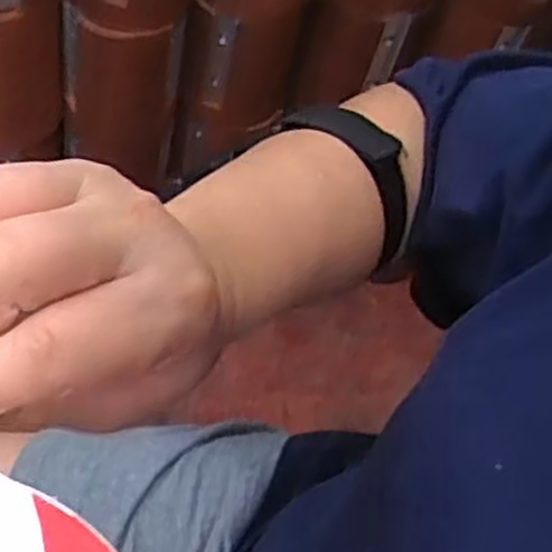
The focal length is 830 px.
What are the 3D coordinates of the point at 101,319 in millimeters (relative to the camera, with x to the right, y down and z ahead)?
(-41, 10, 191)

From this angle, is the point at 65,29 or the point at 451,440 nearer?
the point at 451,440

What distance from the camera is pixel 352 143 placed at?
0.335 metres

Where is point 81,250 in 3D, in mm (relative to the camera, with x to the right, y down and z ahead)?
(-46, -6, 192)

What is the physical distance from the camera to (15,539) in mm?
179

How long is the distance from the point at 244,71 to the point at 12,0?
0.164 m

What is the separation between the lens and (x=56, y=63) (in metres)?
0.499

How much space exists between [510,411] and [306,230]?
0.087 meters

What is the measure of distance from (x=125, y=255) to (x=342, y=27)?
362 millimetres

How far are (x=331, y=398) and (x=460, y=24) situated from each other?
1.055 feet

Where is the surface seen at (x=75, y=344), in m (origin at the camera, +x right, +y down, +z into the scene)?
(-0.045, 0.015, 0.186)

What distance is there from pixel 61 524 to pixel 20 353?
0.037 m

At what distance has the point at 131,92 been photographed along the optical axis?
1.762 feet

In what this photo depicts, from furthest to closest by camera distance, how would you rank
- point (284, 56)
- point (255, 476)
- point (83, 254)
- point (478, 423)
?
point (284, 56), point (255, 476), point (478, 423), point (83, 254)

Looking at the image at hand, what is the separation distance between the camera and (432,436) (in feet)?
0.916

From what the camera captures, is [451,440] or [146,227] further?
[451,440]

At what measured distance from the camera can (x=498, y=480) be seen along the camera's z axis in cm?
24.4

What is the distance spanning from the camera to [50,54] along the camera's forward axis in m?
0.489

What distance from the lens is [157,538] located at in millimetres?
424

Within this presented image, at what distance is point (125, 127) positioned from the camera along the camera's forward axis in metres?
0.560

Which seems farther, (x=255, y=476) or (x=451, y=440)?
(x=255, y=476)

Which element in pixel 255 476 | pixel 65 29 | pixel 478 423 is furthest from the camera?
pixel 65 29

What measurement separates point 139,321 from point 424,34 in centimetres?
39.3
